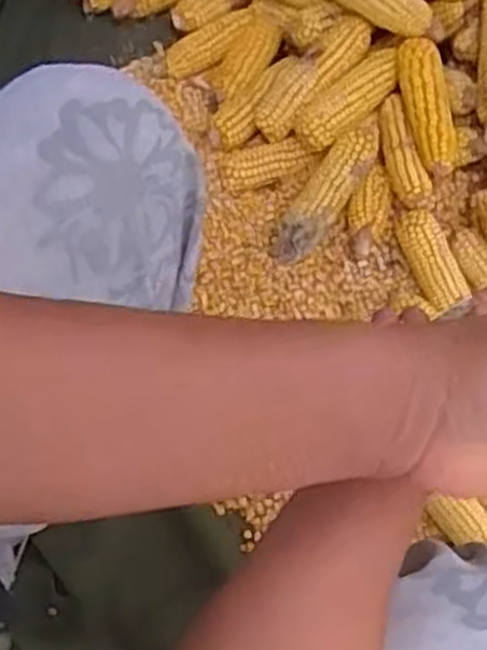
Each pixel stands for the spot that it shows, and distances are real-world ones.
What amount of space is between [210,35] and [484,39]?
298 millimetres

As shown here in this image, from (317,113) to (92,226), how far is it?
0.505 metres

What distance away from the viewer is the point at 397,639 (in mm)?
365

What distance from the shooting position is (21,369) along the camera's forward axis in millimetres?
295

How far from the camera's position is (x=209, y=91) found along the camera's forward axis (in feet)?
3.216

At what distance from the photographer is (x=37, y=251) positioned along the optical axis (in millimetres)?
438

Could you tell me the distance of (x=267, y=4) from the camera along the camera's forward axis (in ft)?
3.202

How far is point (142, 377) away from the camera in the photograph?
30.0cm

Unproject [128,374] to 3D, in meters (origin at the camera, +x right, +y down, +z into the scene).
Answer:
(-0.040, 0.018, 0.300)

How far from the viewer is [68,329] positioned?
0.994 feet

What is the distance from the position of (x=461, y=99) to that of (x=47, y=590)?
64.1 cm

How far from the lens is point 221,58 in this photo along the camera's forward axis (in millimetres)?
985

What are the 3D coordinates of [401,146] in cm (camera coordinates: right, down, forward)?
(16.0, -17.7, 88.4)

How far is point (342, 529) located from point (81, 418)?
0.432ft

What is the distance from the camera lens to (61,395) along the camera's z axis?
0.296 metres

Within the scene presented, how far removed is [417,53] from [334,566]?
0.666 metres

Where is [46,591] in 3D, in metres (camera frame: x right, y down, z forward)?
(-0.191, 0.261, 0.821)
